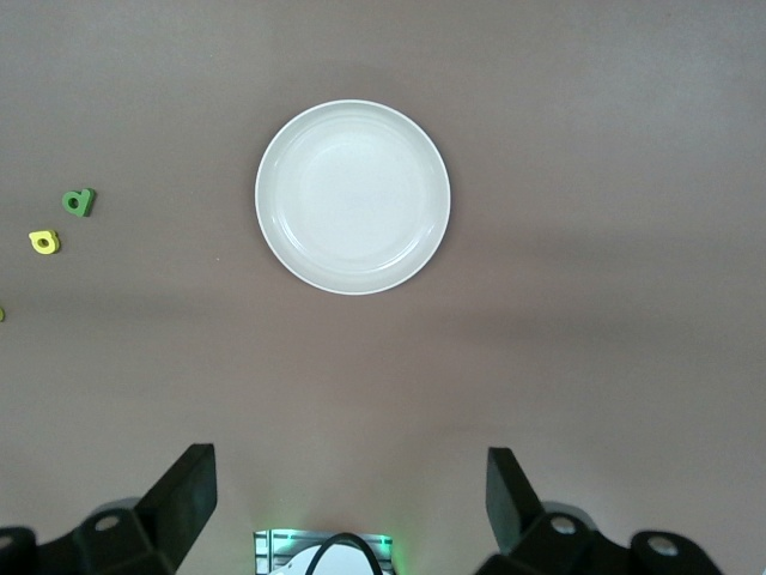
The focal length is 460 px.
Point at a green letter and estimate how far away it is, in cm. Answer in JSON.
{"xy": [80, 201], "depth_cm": 48.3}
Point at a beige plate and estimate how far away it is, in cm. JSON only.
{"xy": [352, 197], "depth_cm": 48.6}
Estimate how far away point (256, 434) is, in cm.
59.4
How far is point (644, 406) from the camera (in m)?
0.58
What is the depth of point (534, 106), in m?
0.46
